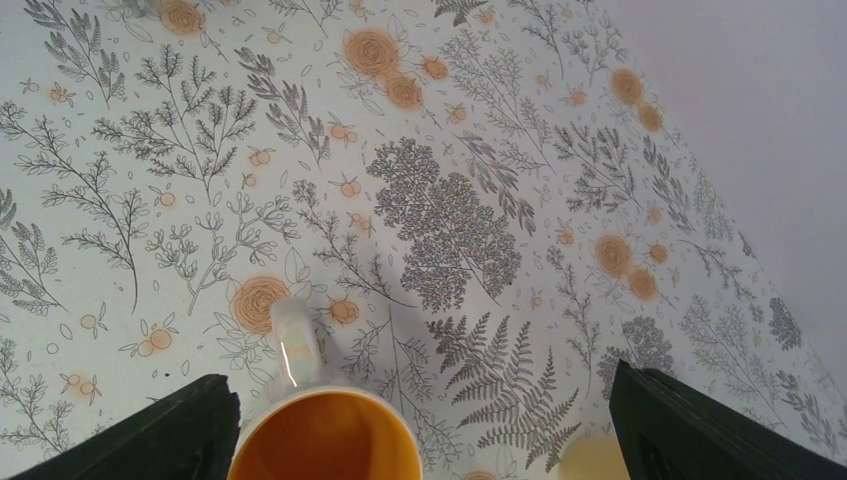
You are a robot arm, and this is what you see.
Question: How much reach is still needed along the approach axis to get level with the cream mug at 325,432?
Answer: 5.2 inches

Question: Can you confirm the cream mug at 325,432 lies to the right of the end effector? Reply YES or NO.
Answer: NO

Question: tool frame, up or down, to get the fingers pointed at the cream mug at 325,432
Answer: down

